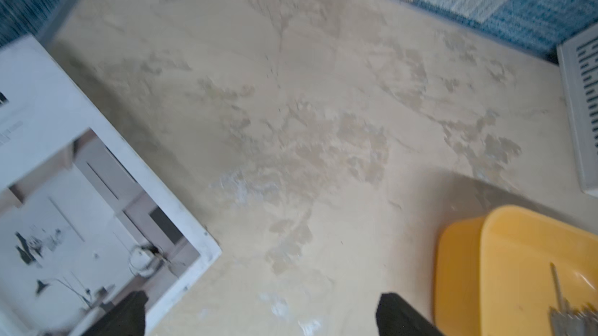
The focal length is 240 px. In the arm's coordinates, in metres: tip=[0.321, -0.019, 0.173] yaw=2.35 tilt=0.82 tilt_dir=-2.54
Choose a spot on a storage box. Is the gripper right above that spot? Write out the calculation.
Storage box: at (515, 275)
Going straight down, the gripper lands at: (238, 276)
Error right in the picture: about 0.338 m
Error up in the picture: about -0.005 m
Picture right, in the arm's axes = (cos(yaw), sin(yaw)) = (cos(2.35), sin(2.35)) = (-0.703, 0.711)
Picture up, in the arm's axes = (-sin(yaw), cos(yaw)) = (-0.711, -0.703)
Move = error right * picture right + error up * picture up = 0.338 * (-0.703, 0.711) + (-0.005) * (-0.711, -0.703) = (-0.234, 0.244) m
New position = tip + move = (0.321, -0.019) + (-0.234, 0.244) = (0.087, 0.225) m
Distance to move = sqrt((-0.234)^2 + 0.244^2) = 0.338 m
Lined up (within 0.02 m)? 0.338 >= 0.02, so no
